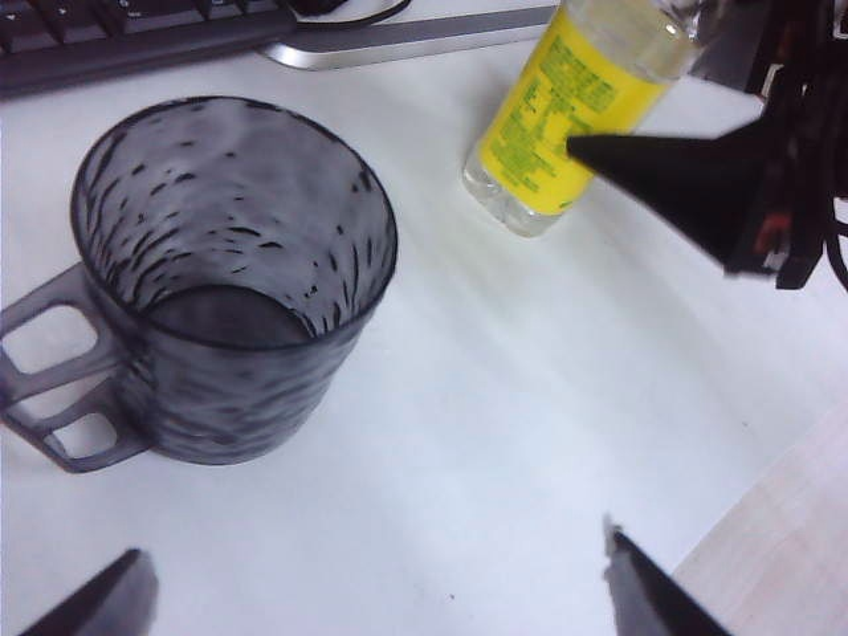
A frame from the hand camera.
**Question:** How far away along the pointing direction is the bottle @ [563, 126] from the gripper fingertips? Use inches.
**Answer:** Something like 8.0 inches.

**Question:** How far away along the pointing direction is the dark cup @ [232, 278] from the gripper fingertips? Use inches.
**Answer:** Something like 5.9 inches.

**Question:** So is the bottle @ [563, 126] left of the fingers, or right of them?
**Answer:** Going by the photo, right.

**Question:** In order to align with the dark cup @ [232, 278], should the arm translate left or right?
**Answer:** Hmm, left.

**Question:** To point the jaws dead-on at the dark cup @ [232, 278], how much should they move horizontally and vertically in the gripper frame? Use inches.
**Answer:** The gripper should go 2.9 inches left and 0.9 inches down.

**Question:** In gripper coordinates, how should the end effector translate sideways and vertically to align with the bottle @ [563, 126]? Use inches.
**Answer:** To line the gripper up with the bottle @ [563, 126] in its own frame, it should move 2.5 inches right and 1.0 inches up.

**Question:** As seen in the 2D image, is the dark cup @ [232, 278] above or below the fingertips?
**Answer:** In the 2D image, the dark cup @ [232, 278] is above the fingertips.

